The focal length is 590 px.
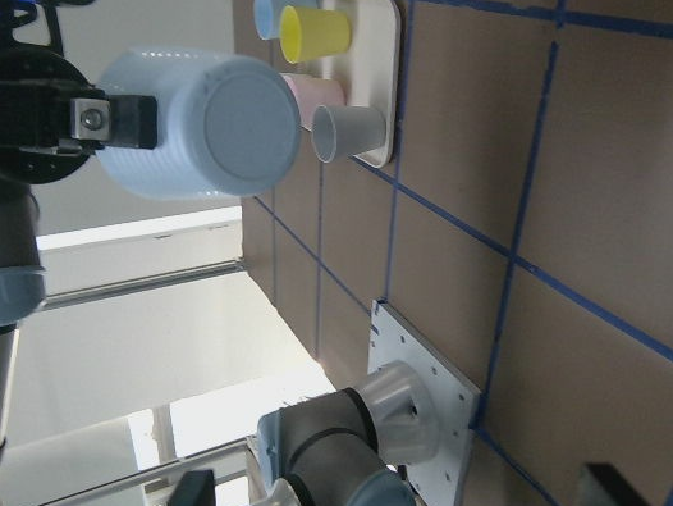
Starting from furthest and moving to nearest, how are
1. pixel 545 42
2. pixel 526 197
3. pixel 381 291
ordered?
pixel 381 291 > pixel 526 197 > pixel 545 42

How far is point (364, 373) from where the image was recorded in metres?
1.035

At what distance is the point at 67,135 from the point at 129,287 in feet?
4.046

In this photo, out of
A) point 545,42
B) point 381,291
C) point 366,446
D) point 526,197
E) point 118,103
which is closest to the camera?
point 118,103

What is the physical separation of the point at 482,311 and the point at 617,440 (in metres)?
0.203

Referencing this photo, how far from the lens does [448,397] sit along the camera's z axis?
77.2 centimetres

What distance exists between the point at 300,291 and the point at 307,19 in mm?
598

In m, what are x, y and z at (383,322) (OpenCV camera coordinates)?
(0.072, 0.107, 0.908)

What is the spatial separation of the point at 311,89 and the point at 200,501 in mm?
800

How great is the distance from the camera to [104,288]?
54.95 inches

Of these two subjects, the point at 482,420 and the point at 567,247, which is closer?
the point at 567,247

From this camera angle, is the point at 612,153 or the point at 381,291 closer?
the point at 612,153

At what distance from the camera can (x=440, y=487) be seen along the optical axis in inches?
32.72

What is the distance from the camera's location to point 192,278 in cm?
151.0

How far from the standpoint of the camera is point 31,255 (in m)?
0.445

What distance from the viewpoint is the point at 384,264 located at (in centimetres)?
88.8

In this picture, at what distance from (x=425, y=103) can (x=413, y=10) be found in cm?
10.8

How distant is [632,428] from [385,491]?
25.1cm

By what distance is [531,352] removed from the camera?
62.5 centimetres

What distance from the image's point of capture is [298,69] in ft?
3.402

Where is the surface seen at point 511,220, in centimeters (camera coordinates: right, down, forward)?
(18.3, -3.4, 61.7)

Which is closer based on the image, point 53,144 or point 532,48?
point 53,144

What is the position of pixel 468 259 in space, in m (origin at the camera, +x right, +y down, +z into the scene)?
(0.157, 0.008, 0.696)
